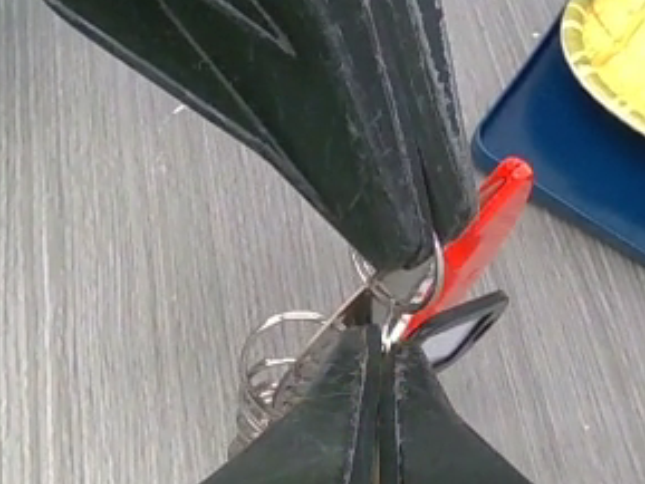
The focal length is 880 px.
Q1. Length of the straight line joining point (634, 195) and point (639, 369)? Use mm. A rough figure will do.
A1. 91 millimetres

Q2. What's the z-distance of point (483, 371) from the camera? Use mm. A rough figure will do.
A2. 377 millimetres

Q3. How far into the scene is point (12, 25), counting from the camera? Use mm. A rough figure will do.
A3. 454 millimetres

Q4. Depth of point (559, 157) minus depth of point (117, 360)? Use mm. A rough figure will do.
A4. 56 millimetres

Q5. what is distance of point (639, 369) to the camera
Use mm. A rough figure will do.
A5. 380 millimetres

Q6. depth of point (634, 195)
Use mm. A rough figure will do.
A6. 421 millimetres

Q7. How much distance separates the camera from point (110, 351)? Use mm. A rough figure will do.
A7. 375 millimetres

